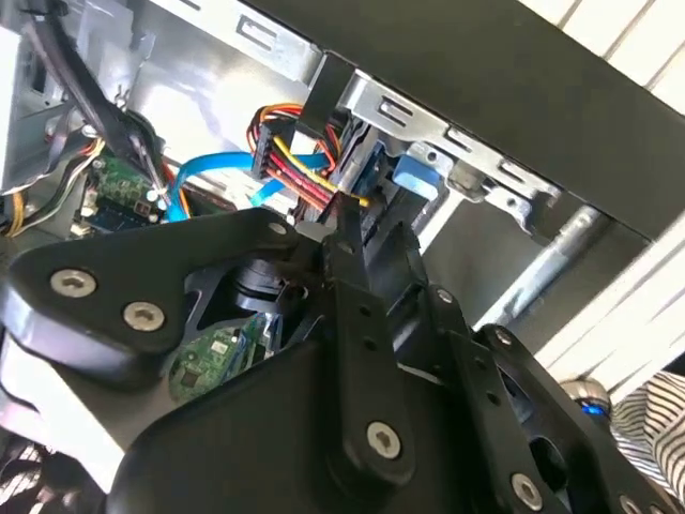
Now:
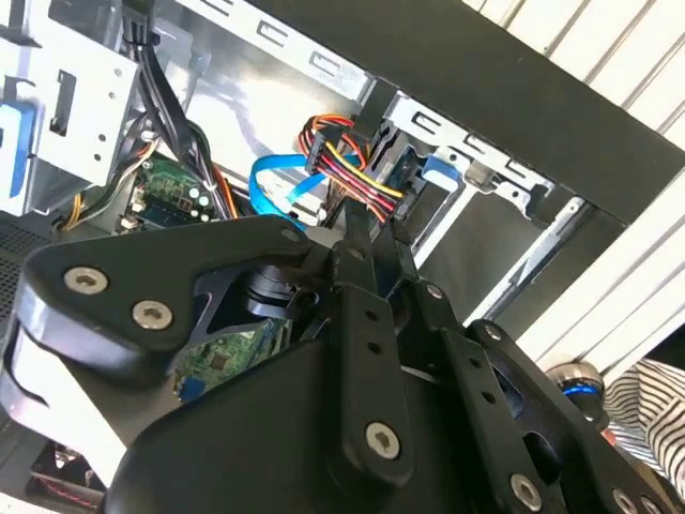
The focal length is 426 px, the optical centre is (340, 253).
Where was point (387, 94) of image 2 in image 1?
[342, 74]
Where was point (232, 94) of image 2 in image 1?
[193, 83]
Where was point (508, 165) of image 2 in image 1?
[502, 166]
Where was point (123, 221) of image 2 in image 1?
[73, 226]
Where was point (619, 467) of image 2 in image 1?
on the gripper
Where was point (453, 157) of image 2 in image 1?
[432, 156]
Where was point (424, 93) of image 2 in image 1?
[389, 72]
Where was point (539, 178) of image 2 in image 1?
[541, 182]
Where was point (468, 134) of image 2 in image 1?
[448, 126]
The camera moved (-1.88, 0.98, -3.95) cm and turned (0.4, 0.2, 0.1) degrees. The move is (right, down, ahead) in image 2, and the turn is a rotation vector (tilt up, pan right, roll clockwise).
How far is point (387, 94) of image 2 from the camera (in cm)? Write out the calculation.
Match in image 1: (342, 74)
Lens distortion: small
With the camera's turn undone = (342, 74) rotated by (-0.4, -0.2, -0.1) degrees = (340, 77)
Shift in x = 340 - 387 = -47 px
Pixels from centre = 340 - 340 = 0 px
Depth = (focal length · move right - pixels from centre · move ahead) / shift = (426 · (-1.88) - 0 · (-3.95)) / (-47) = (-800.88 - 0) / (-47) = -800.88 / (-47) = 17.0 cm
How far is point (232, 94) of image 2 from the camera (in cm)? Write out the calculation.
Match in image 1: (193, 83)
Lens distortion: small
With the camera's turn undone = (193, 83) rotated by (-0.4, -0.2, -0.1) degrees = (191, 86)
Shift in x = 191 - 232 = -41 px
Pixels from centre = 191 - 340 = -149 px
Depth = (focal length · move right - pixels from centre · move ahead) / shift = (426 · (-1.88) - (-149) · (-3.95)) / (-41) = (-800.88 - 588.55) / (-41) = -1389.43 / (-41) = 33.9 cm
